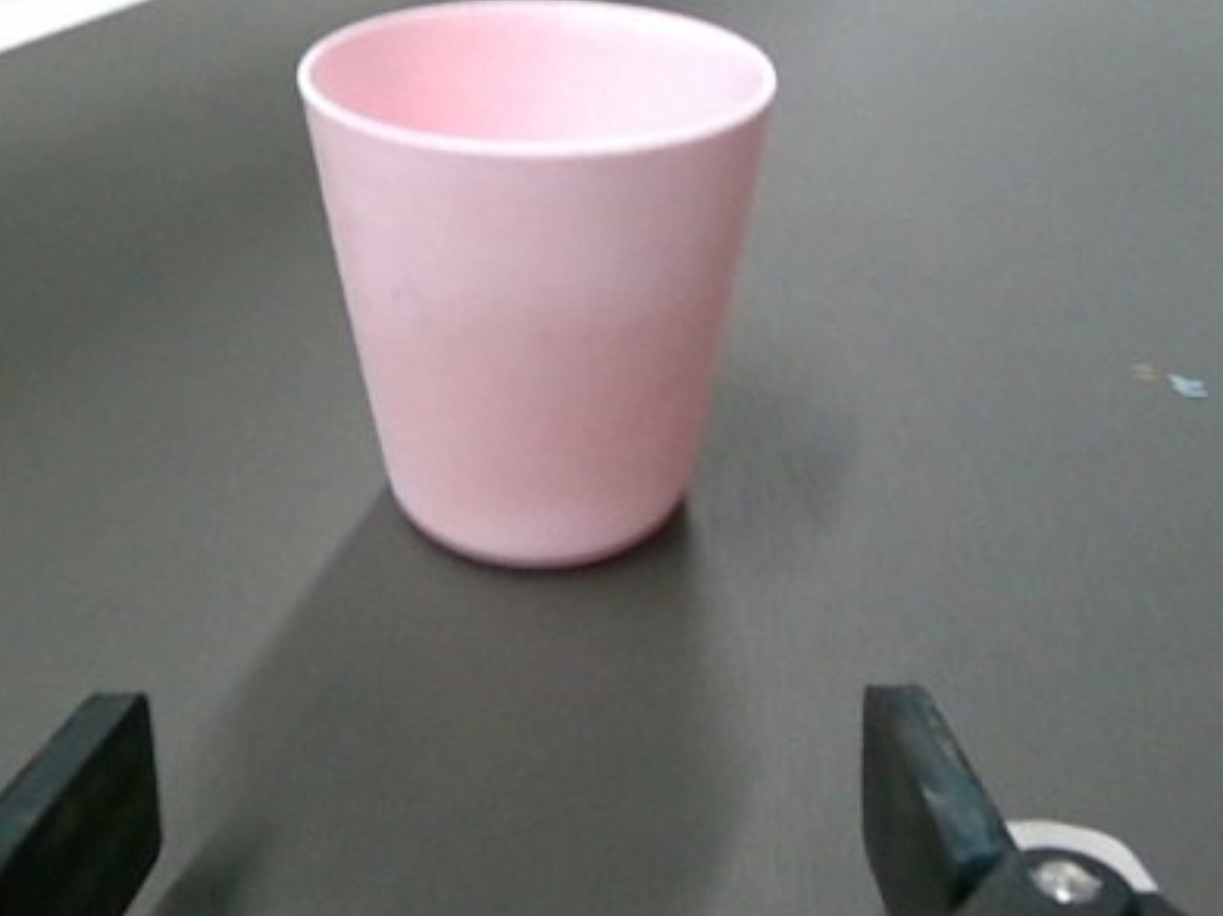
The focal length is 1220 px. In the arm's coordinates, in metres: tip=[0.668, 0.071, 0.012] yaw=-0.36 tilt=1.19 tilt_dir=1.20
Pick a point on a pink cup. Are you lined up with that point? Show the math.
Pink cup: pixel (536, 167)
Where the gripper would land, going straight down: (518, 809)
Gap right in the image ≈ 0.004 m
Gap up in the image ≈ 0.036 m
Image right, in the arm's axes = (cos(yaw), sin(yaw)) = (cos(-0.36), sin(-0.36)) = (0.936, -0.352)
Image up, in the arm's axes = (-sin(yaw), cos(yaw)) = (0.352, 0.936)
Move = gap right × image right + gap up × image up = 0.004 × (0.936, -0.352) + 0.036 × (0.352, 0.936) = (0.016, 0.032) m
New position = tip + move = (0.668, 0.071) + (0.016, 0.032) = (0.684, 0.103) m
Distance to move = √(0.016² + 0.032²) = 0.036 m
Lined up (within 0.02 m)? 0.036 ≥ 0.02, so no
